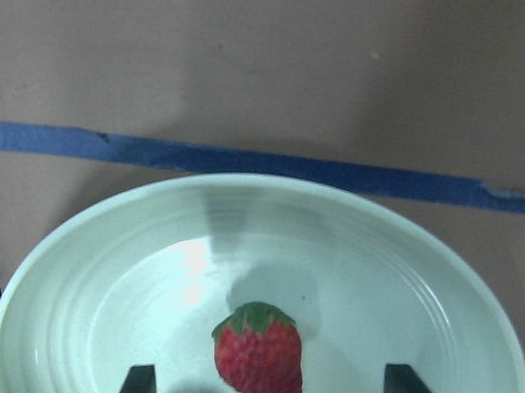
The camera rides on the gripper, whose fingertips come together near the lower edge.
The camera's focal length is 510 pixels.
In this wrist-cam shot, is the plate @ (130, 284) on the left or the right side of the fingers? left
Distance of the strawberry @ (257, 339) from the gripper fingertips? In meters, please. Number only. 0.022
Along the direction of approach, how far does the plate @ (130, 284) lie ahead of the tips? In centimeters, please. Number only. 3.3
